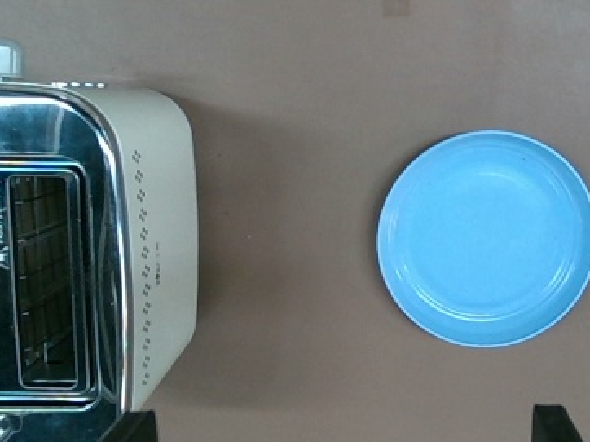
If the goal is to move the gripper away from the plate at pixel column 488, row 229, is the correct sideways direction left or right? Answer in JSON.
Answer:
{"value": "left"}
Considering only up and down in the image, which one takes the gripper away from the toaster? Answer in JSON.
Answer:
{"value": "down"}
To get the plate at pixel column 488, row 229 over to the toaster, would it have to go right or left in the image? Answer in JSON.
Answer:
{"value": "left"}
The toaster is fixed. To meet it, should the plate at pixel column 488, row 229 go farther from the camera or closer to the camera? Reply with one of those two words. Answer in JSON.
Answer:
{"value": "closer"}
